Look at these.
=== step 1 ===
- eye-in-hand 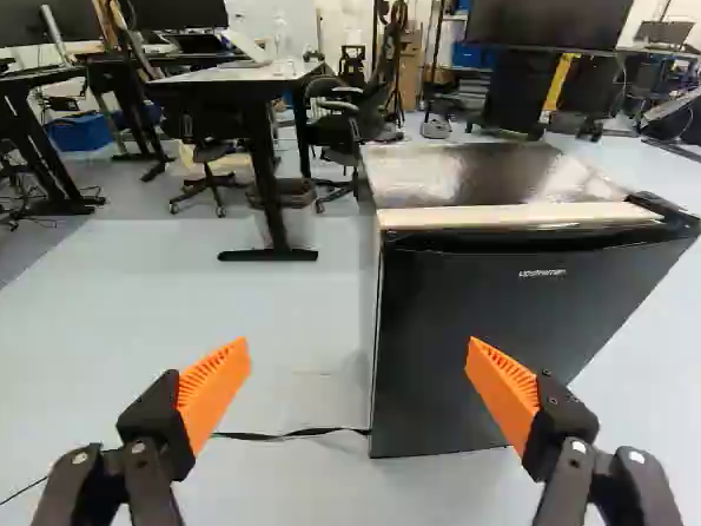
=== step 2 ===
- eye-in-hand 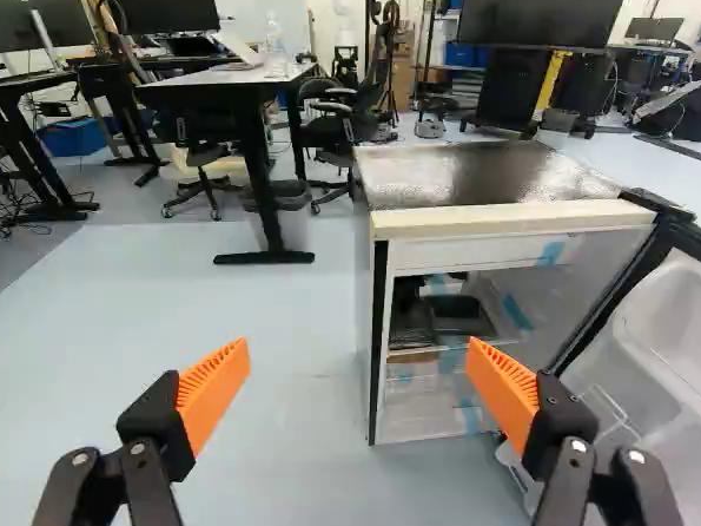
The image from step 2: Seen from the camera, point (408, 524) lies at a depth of 68.0 centimeters.
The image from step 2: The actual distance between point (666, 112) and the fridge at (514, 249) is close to 521.4 centimeters.
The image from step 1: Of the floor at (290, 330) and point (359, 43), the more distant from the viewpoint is point (359, 43).
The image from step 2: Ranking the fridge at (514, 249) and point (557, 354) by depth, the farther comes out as point (557, 354).
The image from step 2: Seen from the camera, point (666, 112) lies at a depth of 348.7 centimeters.
